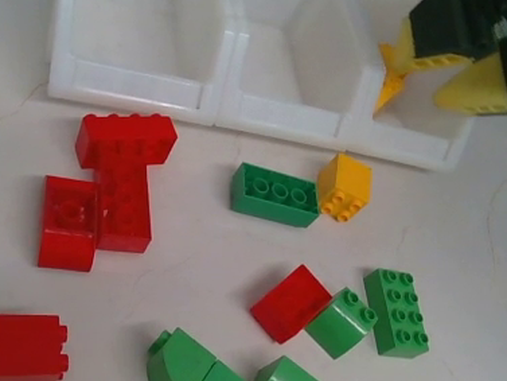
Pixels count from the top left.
Query: If x-coordinates increased from the right edge toward the left edge, would the lone red lego at x=22, y=350 have a higher x-coordinate than the green brick at x=276, y=194?
Result: yes
Query: If a bug swapped left and right in a detector, which object would it wrongly call the right one, the green brick at x=276, y=194 or the lone red lego at x=22, y=350?
Result: the lone red lego
Query: Adding atmospheric haze in post, where far objects fade toward gray, which of the green brick at x=276, y=194 or the lone red lego at x=22, y=350 would fade more toward gray?
Result: the green brick
